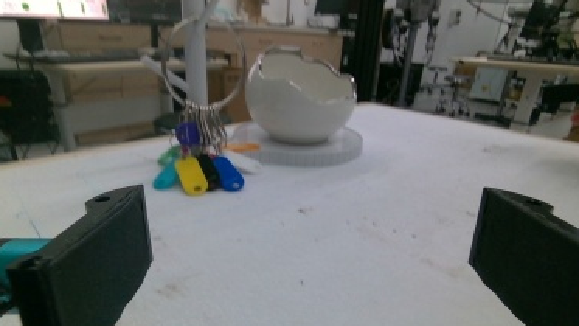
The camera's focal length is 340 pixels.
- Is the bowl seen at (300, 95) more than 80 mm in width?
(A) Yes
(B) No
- A
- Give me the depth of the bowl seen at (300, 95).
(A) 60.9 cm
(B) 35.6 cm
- B
